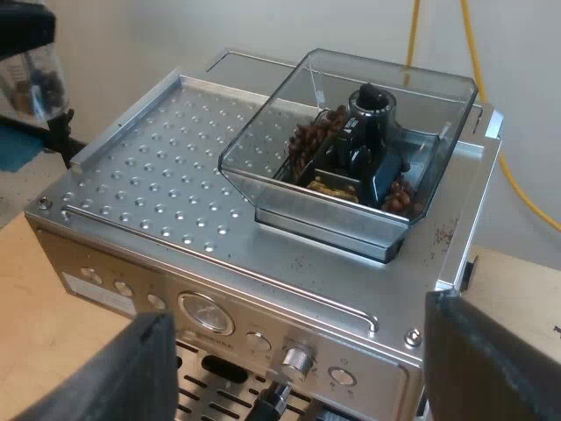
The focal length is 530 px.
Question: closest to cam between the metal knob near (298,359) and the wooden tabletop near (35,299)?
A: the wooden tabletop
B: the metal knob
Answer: B

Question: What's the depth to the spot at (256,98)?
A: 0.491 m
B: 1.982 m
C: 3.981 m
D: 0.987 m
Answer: A

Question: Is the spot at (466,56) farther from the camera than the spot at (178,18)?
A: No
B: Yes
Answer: A

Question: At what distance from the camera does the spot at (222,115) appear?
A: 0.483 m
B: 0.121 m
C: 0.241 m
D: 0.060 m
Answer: A

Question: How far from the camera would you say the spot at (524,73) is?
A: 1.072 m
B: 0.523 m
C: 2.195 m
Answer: A

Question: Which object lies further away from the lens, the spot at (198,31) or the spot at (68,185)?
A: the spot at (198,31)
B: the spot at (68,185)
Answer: A

